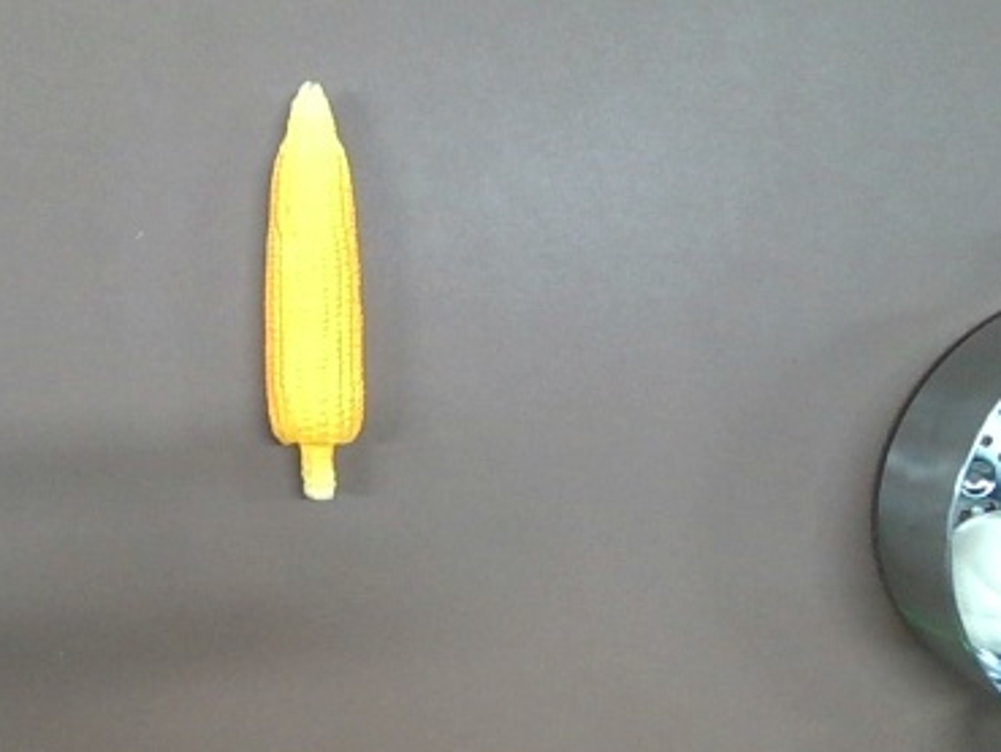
Query: Estimate the physical length of the corn from the picture. Report lengths in m. Roughly is fine.
Result: That's around 0.21 meters.
Query: Before I do anything, I need to know how wide the corn is. Report lengths in m. Roughly is fine.
Result: Roughly 0.05 meters.
